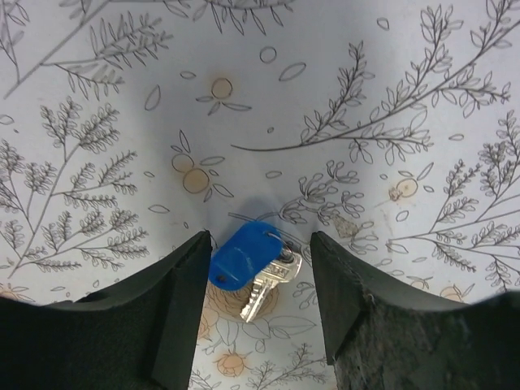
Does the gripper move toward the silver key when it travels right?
Yes
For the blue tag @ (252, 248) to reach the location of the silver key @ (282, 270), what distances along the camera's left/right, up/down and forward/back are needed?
Right by 0.015 metres, down by 0.013 metres, forward by 0.012 metres
